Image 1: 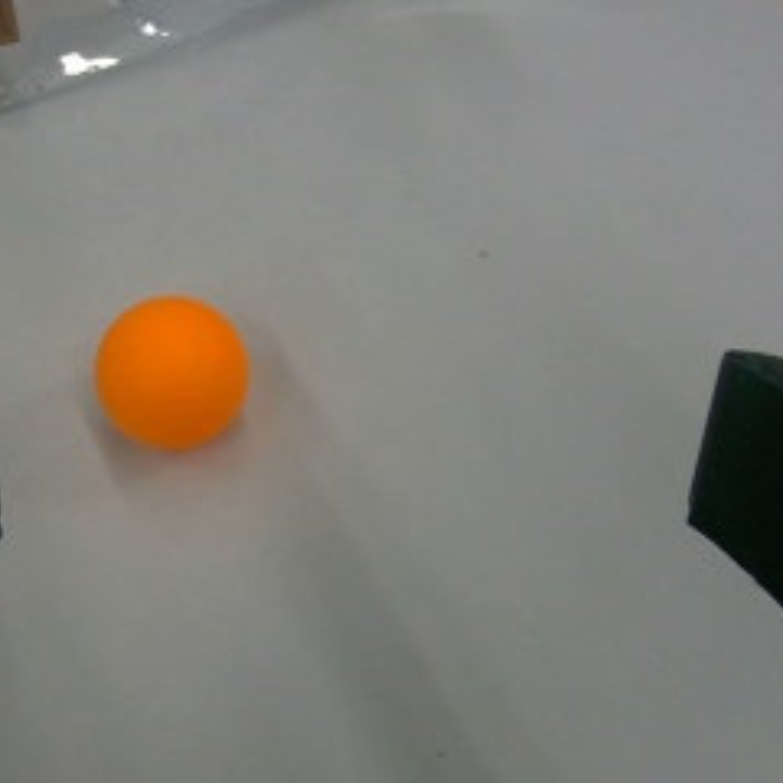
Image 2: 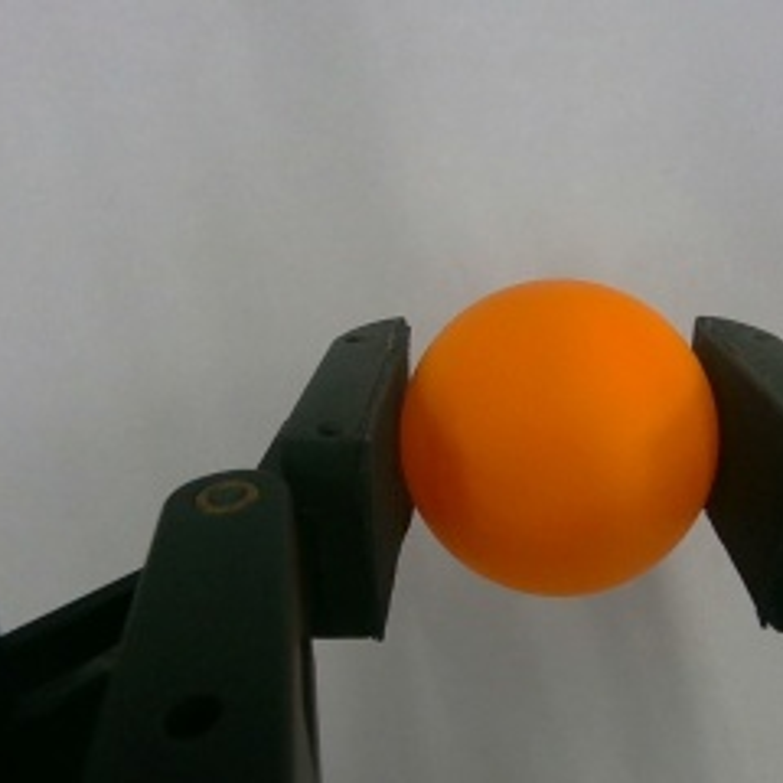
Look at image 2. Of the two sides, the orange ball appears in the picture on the right.
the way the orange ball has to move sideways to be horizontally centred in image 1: right.
